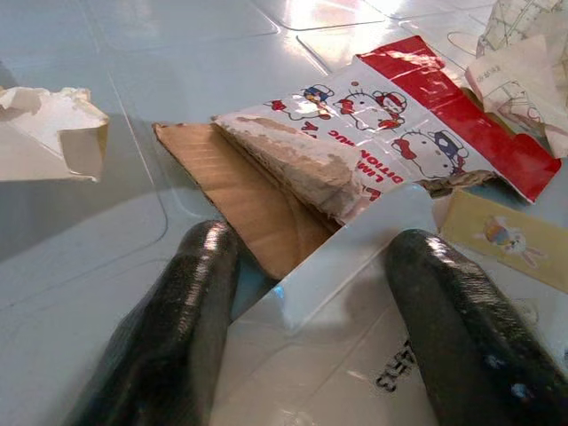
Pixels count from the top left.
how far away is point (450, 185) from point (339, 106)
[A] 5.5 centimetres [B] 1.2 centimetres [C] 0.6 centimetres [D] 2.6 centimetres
[A]
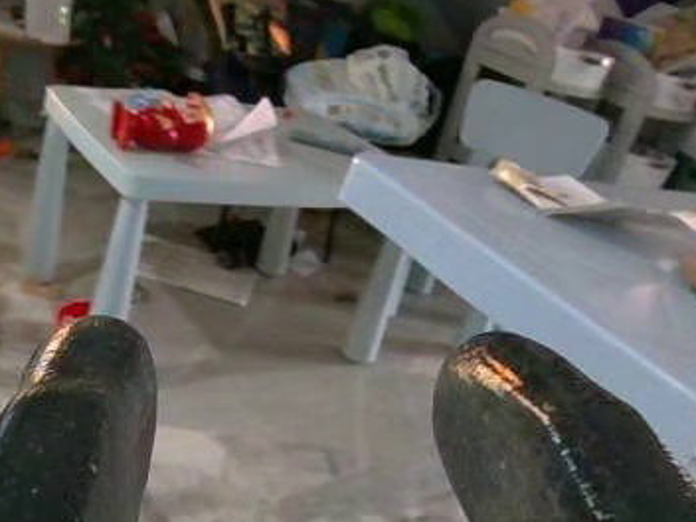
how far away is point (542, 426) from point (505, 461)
0.6 centimetres
